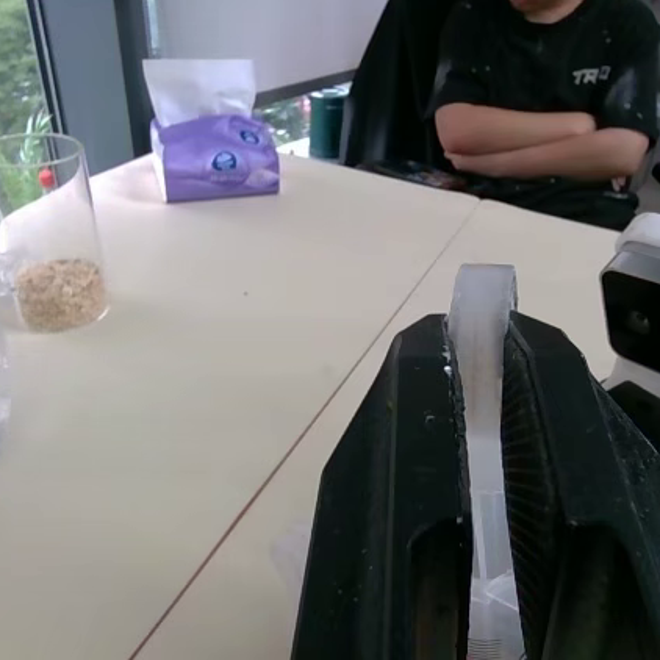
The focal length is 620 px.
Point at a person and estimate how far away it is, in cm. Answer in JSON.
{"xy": [546, 57], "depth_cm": 105.7}
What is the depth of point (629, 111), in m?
1.053
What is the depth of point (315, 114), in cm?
135.1
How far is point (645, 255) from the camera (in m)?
0.186
